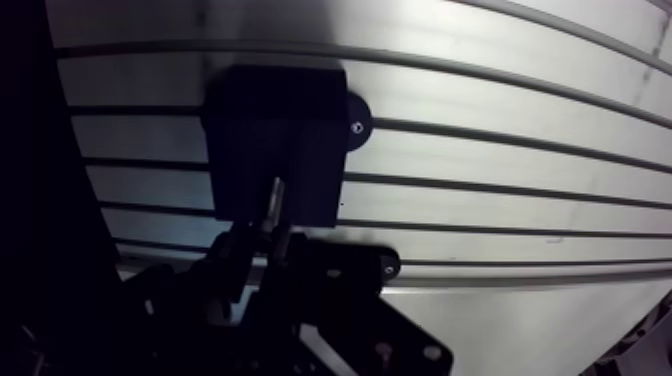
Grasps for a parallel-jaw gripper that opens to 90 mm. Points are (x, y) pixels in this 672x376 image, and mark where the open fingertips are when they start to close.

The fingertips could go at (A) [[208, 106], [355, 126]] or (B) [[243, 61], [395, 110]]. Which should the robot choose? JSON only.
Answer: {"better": "A", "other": "slips"}

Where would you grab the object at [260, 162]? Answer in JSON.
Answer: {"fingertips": [[209, 105], [353, 146]]}

